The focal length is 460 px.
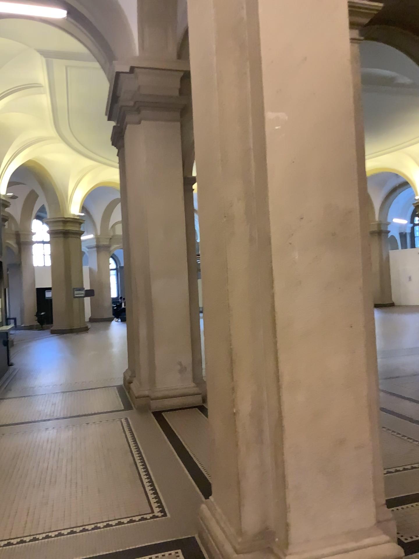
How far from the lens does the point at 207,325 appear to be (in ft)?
9.15

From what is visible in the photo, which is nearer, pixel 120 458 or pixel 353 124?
pixel 353 124

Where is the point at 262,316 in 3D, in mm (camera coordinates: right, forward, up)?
(283, 2453, -229)

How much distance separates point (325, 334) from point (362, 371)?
305mm

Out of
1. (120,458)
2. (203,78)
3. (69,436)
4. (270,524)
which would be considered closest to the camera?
(270,524)

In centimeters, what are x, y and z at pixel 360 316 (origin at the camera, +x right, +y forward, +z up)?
(82, 250, -23)

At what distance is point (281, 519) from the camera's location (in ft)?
7.68

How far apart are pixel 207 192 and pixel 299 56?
33.9 inches

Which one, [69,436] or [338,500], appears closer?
[338,500]

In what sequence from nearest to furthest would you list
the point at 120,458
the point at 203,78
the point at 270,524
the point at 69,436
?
1. the point at 270,524
2. the point at 203,78
3. the point at 120,458
4. the point at 69,436

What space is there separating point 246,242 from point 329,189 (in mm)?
522

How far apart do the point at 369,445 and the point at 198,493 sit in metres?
1.75

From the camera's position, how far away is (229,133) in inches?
99.6

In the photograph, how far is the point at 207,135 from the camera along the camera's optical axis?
2570mm

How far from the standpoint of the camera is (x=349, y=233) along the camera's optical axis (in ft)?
8.20

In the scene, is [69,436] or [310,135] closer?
[310,135]

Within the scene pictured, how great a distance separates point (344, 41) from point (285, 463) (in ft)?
7.47

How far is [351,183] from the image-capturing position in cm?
252

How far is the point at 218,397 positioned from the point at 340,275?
3.30 feet

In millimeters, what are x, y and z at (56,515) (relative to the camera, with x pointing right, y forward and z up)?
(-1097, 3340, -1747)

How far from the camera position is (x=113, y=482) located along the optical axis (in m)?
3.86

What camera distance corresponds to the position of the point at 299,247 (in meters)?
2.41

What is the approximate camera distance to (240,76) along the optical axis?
2.53m
